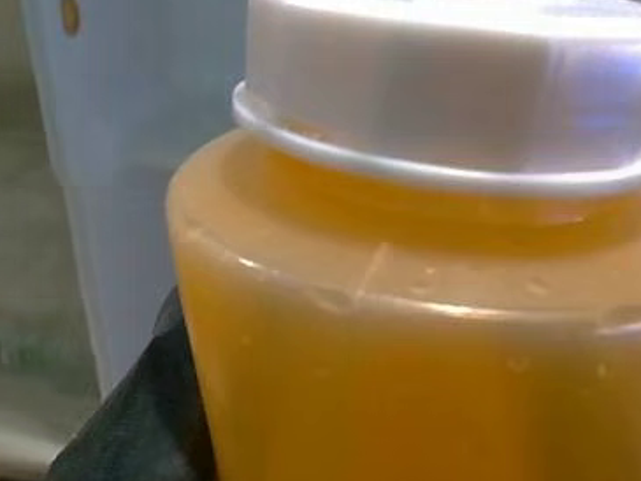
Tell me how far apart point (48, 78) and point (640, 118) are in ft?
0.769

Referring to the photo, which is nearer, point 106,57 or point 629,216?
point 629,216

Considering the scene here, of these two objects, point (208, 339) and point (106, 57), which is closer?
point (208, 339)

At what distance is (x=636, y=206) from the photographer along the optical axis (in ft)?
0.223

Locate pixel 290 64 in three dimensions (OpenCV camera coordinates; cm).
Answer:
(-0.3, -1.5, 5.9)

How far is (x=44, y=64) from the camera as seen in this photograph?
251mm

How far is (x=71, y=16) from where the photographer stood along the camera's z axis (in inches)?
9.98

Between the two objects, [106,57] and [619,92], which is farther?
[106,57]

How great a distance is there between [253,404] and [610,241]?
0.034 metres

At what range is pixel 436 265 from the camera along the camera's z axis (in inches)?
2.12

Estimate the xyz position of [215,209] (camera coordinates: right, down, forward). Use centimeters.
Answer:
(-0.9, -0.3, 6.1)

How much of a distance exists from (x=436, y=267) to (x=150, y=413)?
2.9 cm

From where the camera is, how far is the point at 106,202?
0.286 metres

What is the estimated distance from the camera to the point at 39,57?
0.249 meters

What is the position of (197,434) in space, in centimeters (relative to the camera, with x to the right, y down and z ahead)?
(-1.1, 1.7, 6.2)

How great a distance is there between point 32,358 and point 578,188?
69.0 cm

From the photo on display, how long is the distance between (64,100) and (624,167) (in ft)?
0.778

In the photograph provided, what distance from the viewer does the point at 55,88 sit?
0.257 m

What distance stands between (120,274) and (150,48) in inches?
3.87

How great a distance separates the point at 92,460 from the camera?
0.193ft

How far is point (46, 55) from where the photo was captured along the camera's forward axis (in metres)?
0.250
